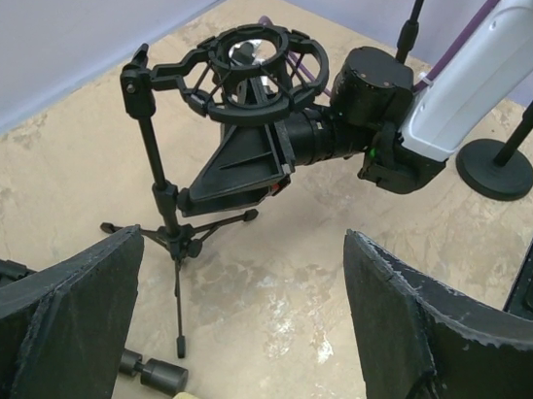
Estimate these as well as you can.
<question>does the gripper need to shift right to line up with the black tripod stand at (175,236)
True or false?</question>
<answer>False</answer>
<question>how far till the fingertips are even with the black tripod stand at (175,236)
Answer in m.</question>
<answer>0.163</answer>
